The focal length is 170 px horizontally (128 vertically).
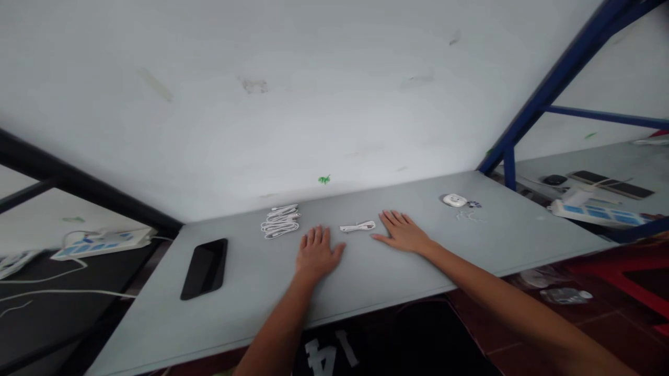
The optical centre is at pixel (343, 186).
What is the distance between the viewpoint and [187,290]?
0.39m

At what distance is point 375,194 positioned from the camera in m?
0.59

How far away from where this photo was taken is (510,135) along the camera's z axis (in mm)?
520

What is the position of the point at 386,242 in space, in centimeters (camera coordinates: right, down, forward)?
(10.5, 18.2, 40.9)

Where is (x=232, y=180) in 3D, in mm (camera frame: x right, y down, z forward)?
(-382, -25, 573)

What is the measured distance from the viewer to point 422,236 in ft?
1.33

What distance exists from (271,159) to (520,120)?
77.2 centimetres

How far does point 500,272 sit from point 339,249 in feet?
1.34

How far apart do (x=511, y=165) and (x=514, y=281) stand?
0.89 metres

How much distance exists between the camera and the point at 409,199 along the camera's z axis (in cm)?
55.6

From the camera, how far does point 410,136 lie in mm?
598

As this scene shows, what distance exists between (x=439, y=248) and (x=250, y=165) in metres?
0.63

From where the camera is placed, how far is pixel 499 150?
1.865 ft

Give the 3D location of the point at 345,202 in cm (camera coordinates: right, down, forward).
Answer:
(0.4, 7.6, 57.3)

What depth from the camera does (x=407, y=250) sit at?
0.38 metres

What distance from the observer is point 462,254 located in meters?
0.42

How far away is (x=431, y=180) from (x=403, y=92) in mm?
416

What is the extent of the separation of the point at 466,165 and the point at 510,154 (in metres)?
0.12
